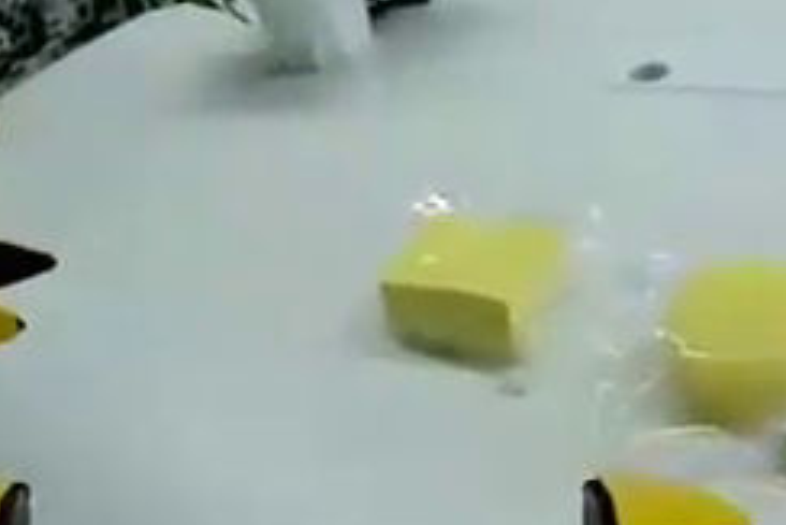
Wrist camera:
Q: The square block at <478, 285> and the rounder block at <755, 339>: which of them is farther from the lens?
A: square block
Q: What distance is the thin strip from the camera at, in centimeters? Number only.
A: 45.7
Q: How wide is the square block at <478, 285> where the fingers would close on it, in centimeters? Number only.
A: 9.7
